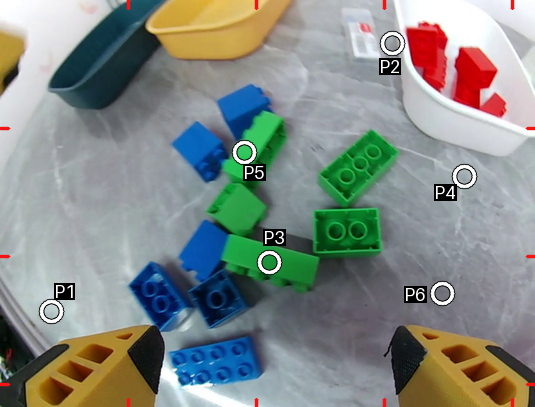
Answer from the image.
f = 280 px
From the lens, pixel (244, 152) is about 21.8 centimeters away.
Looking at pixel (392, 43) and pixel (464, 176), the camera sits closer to pixel (464, 176).
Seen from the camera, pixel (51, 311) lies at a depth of 22.2 centimeters.
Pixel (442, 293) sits 18.3 centimeters from the camera.
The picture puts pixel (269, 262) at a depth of 18.3 centimeters.
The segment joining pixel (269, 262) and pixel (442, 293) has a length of 13.9 centimeters.
